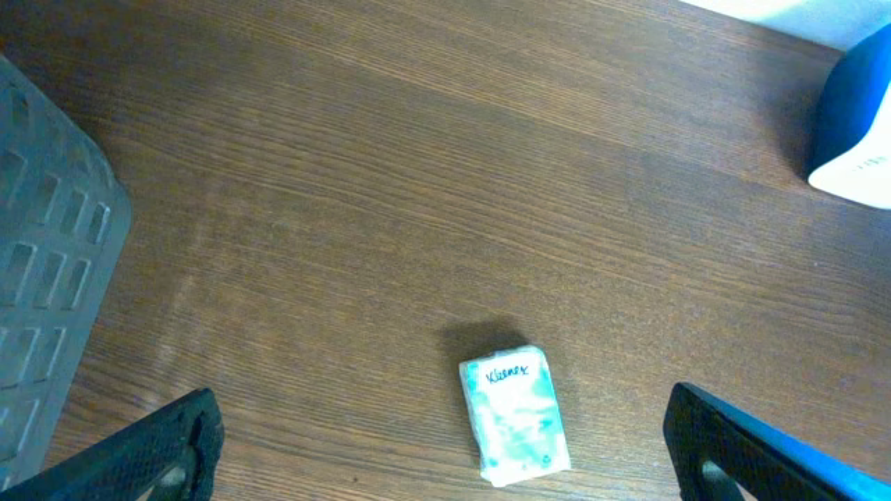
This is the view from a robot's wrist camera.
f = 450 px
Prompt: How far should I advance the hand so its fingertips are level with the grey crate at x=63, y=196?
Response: 13.1 cm

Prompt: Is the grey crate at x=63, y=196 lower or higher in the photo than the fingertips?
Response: higher

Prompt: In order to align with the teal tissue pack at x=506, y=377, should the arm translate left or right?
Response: right

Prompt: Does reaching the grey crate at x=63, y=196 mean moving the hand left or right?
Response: left

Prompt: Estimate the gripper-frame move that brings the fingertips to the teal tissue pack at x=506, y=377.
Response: 3.6 cm right; 12.1 cm down; 14.6 cm forward

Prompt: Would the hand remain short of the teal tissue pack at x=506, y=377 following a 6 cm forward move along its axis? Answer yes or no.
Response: yes

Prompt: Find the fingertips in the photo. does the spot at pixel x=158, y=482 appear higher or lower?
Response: lower

